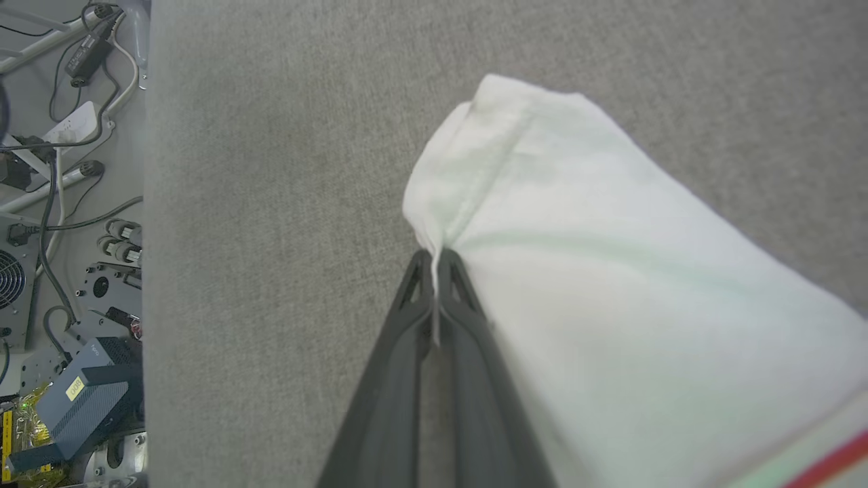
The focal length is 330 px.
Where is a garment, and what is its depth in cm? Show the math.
Location: (685, 354)
Edges: (416, 165), (776, 452)
Span in the image = √((776 − 416)² + (452 − 165)²) = 460 px
Actual span ≈ 12.2 cm
Distance from the camera = focal length × actual span ÷ span in the image = 330 × 12.2 ÷ 460 = 8.8 cm
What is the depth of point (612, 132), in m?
0.10
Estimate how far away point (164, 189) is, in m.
0.14
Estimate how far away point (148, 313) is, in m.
0.14
